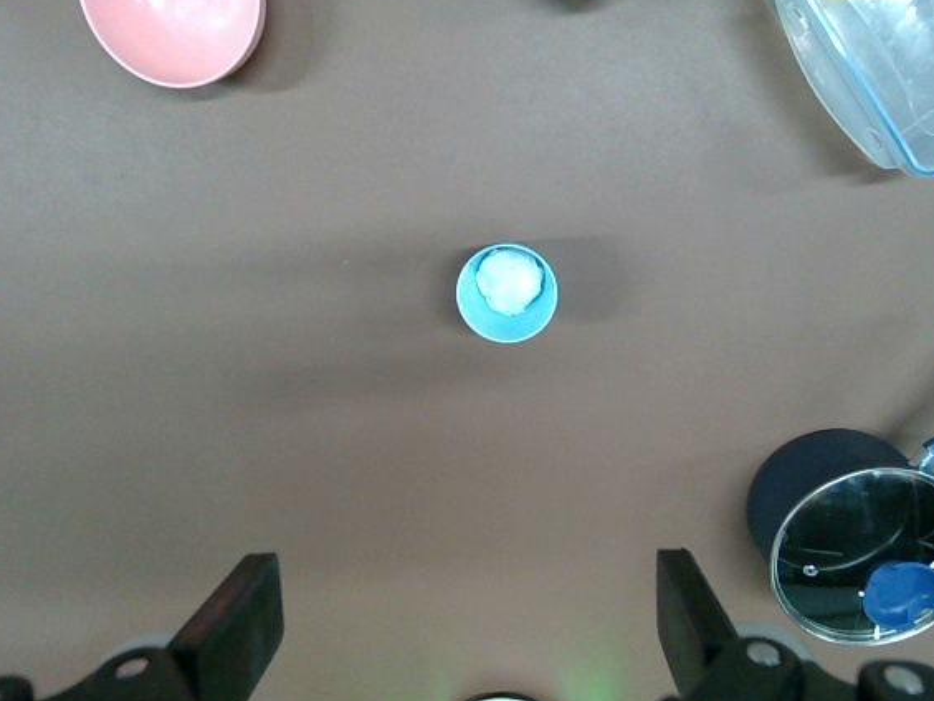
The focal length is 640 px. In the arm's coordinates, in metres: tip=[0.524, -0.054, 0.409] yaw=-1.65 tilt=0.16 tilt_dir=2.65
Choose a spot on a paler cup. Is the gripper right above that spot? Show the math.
Paler cup: at (508, 291)
Where the gripper would land: (524, 277)
Error right in the image ≈ -0.014 m
Error up in the image ≈ -0.013 m
Image right, in the arm's axes = (cos(yaw), sin(yaw)) = (cos(-1.65), sin(-1.65)) = (-0.079, -0.997)
Image up, in the arm's axes = (-sin(yaw), cos(yaw)) = (0.997, -0.079)
Move = error right × image right + error up × image up = -0.014 × (-0.079, -0.997) + (-0.013) × (0.997, -0.079) = (-0.012, 0.015) m
Target = tip + move = (0.524, -0.054) + (-0.012, 0.015) = (0.512, -0.039) m
Length of the move = √((-0.012)² + 0.015²) = 0.019 m
Lined up (within 0.02 m)? 0.019 < 0.02, so yes
